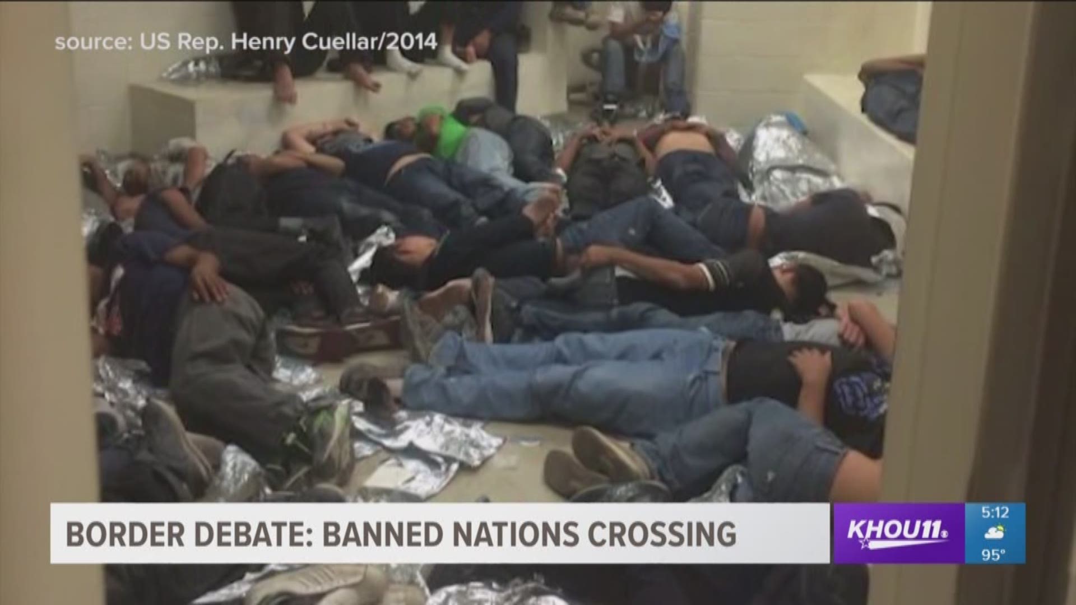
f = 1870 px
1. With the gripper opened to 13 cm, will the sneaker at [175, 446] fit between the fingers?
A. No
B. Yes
B.
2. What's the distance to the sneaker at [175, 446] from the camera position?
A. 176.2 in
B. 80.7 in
A.
